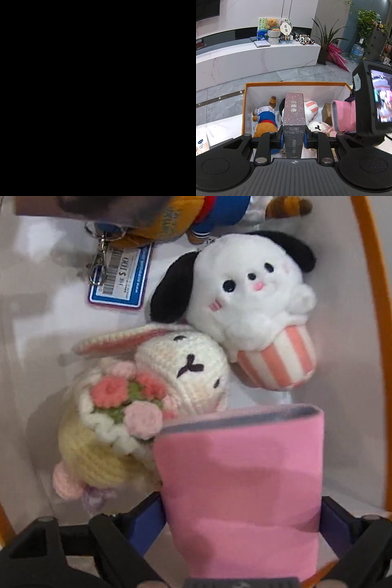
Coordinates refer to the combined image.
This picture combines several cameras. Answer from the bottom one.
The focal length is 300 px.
the crochet bunny at pixel (167,374) distance to camera - 162 mm.
nearer of the white dog plush at pixel (248,289) and the pink folded pouch at pixel (240,480) - The pink folded pouch.
camera range to pixel (26,382) - 178 mm.
pixel (298,485)-pixel (330,383) closer to camera - Pixel (298,485).
d_depth(pixel (95,324), pixel (193,436)) - 81 mm.
pixel (95,280) z-depth - 190 mm.
pixel (222,220) z distance from camera - 181 mm.
